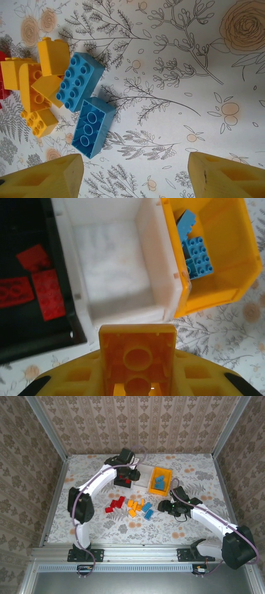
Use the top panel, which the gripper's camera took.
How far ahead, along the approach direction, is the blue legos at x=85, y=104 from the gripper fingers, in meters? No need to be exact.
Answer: 0.09 meters ahead.
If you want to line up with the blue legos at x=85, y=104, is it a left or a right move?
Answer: That's left.
